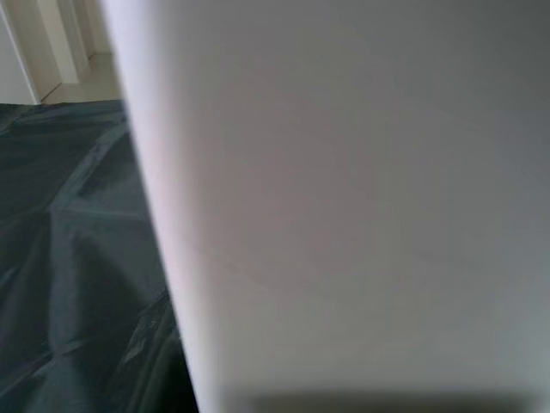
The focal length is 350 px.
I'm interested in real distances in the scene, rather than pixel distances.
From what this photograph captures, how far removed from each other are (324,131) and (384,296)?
0.03 m

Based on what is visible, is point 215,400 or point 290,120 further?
point 215,400

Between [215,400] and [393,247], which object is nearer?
[393,247]

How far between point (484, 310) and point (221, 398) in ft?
0.16

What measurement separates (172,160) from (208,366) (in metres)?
0.04

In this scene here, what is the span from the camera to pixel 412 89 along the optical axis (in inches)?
1.45

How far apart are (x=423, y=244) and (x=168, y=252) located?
0.04 metres

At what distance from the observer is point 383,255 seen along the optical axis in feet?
0.15

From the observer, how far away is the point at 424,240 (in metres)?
0.04

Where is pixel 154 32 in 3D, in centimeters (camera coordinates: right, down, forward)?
(-1.3, -1.9, 3.7)

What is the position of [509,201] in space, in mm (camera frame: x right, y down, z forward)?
(28, -1, 41)

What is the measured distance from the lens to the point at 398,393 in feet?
0.20

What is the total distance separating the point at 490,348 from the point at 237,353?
0.04 metres

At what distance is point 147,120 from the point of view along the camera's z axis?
0.140 feet

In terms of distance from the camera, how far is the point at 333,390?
61 mm

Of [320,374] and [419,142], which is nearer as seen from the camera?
[419,142]

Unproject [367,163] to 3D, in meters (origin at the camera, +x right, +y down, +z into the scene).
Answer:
(0.010, -0.005, 0.041)

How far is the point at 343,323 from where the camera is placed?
0.176 feet

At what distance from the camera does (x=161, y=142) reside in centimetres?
4.3

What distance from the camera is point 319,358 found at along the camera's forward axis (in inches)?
2.27
